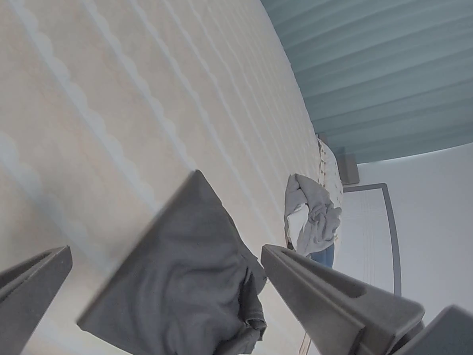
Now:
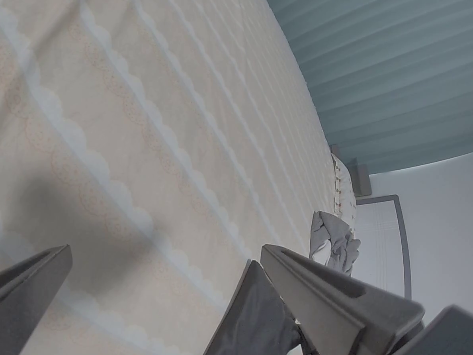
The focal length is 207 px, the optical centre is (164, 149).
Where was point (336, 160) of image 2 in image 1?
[322, 144]
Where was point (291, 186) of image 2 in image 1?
[257, 131]
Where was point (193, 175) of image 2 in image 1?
[121, 56]
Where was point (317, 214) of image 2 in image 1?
[293, 177]
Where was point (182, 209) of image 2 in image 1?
[103, 76]
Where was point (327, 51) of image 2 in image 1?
[314, 36]
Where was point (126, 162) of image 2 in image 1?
[53, 22]
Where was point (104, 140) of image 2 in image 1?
[39, 5]
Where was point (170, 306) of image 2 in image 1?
[74, 164]
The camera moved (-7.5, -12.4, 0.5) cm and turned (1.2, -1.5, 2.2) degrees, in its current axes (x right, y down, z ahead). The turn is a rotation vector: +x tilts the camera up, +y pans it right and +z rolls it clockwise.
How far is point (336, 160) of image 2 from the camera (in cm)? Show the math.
Match in image 1: (322, 144)
Lens distortion: too large to triangulate
Depth by eye ≈ 114.9 cm
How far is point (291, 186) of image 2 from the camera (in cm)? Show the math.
Match in image 1: (257, 131)
Lens distortion: too large to triangulate
Depth by eye ≈ 42.5 cm
